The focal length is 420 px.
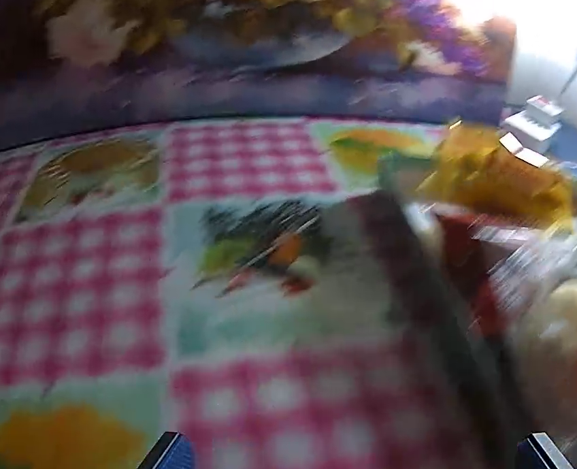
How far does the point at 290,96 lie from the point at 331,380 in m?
0.290

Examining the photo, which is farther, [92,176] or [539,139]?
[539,139]

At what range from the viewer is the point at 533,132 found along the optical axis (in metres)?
0.390

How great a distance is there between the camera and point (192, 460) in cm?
10.6

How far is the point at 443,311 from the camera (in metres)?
0.204

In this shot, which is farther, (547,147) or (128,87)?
(547,147)

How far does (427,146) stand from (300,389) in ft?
0.939

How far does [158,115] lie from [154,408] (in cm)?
28.5

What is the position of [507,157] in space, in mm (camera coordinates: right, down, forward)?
(128, -51, 225)

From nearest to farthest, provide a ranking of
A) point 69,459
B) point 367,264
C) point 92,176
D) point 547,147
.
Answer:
point 69,459
point 367,264
point 92,176
point 547,147

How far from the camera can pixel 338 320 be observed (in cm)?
20.6

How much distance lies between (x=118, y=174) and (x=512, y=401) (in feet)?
0.967

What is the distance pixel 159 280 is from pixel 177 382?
6.5 cm

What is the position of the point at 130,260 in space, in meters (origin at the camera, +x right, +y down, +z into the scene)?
(-0.092, 0.012, 0.231)

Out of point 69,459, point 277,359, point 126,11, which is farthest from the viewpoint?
point 126,11

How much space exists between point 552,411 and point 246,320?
0.475 ft

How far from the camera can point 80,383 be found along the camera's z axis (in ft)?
0.549

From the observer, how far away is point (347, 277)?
9.08 inches

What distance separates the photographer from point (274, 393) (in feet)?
0.562

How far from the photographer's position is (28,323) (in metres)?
0.191

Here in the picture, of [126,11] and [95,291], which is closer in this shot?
[95,291]

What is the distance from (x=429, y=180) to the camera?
0.810 feet

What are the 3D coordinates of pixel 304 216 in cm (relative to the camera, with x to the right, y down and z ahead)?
(1.0, -1.2, 27.2)
